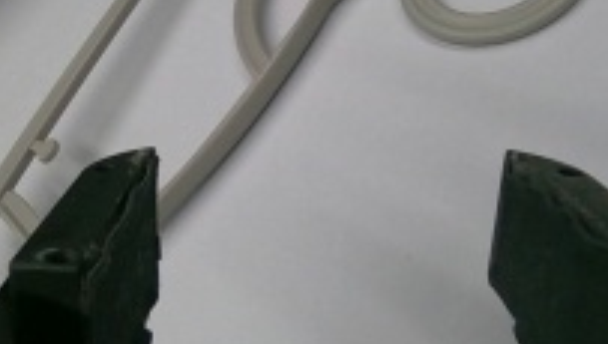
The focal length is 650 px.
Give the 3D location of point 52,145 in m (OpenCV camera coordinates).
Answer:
(-0.102, -0.011, 0.257)

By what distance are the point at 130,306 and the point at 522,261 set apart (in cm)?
5.5

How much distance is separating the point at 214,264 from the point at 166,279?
0.062 feet

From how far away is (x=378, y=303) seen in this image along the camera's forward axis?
0.186 metres

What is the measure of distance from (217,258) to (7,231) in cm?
10.8

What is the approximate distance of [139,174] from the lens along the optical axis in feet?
0.305

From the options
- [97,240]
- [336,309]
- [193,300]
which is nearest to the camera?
[97,240]

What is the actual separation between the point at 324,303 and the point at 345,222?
0.086ft

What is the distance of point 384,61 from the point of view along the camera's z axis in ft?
0.759

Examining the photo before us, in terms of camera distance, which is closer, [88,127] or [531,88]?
[531,88]

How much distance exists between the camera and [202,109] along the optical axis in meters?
0.258

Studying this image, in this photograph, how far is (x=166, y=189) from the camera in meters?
0.233

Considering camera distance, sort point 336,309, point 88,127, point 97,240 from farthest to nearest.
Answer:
1. point 88,127
2. point 336,309
3. point 97,240

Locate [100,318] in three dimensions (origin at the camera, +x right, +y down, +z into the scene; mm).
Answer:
(-23, 16, 72)

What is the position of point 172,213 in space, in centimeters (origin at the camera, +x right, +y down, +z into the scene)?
(-4.8, 1.5, 23.4)

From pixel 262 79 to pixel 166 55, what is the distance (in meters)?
0.068

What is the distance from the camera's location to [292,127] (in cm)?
23.4

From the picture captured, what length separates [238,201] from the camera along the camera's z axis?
226 mm

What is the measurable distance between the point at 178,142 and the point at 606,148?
0.493 ft

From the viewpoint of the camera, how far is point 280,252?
8.22 inches

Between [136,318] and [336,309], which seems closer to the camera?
[136,318]

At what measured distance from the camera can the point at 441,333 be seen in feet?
0.575

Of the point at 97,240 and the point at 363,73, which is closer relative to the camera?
the point at 97,240
